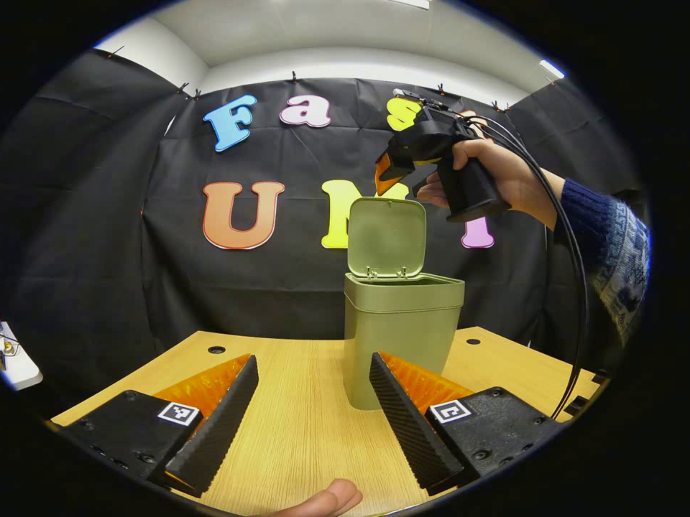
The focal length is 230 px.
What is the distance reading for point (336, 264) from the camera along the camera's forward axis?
76.5cm

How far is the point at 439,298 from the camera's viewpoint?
0.32 meters

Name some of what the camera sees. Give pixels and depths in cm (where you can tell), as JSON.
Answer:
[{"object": "black cable", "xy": [583, 289]}, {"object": "light wooden table", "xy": [290, 431], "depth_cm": 28.7}, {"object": "blue knitted sleeve", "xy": [606, 244]}, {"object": "olive-green bin", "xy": [403, 337], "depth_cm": 32.1}]

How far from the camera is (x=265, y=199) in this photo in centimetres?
72.6

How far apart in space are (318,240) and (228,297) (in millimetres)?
368

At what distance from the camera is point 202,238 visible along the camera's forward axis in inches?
25.94

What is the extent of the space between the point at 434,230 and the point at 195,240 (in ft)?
2.75

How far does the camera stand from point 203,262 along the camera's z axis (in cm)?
65.3

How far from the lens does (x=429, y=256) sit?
785mm

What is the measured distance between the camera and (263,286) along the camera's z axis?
0.70 meters

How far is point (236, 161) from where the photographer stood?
27.83 inches

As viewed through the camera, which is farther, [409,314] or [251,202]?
[251,202]

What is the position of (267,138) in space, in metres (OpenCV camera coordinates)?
(-0.285, -0.529, 0.740)

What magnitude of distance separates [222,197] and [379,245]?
1.871ft

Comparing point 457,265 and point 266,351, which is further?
point 457,265

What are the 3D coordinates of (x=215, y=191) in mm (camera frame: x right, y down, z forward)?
(-445, -273, 680)

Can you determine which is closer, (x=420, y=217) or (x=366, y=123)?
(x=420, y=217)

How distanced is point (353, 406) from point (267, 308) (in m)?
0.46
